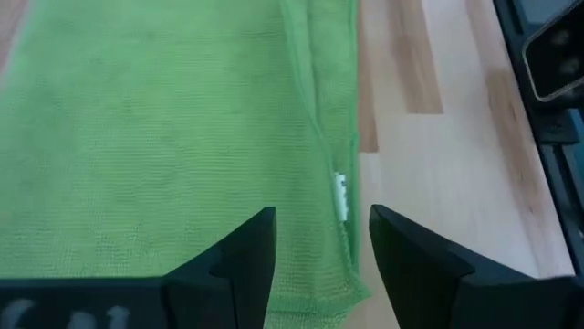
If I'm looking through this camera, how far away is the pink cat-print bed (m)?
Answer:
can't see any pink cat-print bed
Does this frame include the white label?
Answer:
yes
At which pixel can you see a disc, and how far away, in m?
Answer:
no disc in view
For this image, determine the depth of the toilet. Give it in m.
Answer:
no toilet in this image
